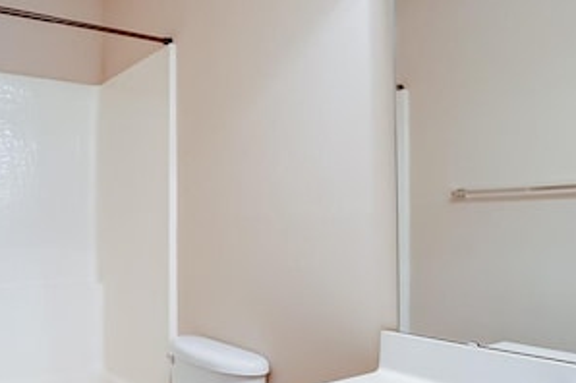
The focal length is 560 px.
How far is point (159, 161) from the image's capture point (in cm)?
237

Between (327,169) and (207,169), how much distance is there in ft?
2.06

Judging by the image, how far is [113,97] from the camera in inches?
111

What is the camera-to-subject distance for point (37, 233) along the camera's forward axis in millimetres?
2749

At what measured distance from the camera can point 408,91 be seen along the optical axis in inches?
57.7

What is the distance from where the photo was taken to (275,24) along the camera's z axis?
1.82 metres

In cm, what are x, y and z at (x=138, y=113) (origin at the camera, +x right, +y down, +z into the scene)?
(-72, -37, 257)

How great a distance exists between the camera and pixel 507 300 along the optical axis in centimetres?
130

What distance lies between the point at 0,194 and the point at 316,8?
189 cm

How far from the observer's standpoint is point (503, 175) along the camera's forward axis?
1.32 meters

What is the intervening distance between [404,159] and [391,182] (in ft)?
0.22

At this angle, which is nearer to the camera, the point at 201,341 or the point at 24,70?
the point at 201,341

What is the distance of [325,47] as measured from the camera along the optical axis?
1.65 m

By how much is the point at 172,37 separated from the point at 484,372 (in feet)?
5.77

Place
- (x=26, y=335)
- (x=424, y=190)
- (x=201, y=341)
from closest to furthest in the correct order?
(x=424, y=190) < (x=201, y=341) < (x=26, y=335)

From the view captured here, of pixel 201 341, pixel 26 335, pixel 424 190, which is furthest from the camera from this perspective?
pixel 26 335

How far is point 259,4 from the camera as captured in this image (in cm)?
188

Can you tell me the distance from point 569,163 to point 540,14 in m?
0.32

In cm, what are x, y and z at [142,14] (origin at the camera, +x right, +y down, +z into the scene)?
(-71, -84, 264)

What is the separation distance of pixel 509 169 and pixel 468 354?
1.37 ft

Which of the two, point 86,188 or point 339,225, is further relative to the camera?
point 86,188

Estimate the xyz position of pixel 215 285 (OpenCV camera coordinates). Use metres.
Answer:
(-0.28, 0.35, 2.04)

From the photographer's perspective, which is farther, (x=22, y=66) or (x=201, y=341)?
(x=22, y=66)
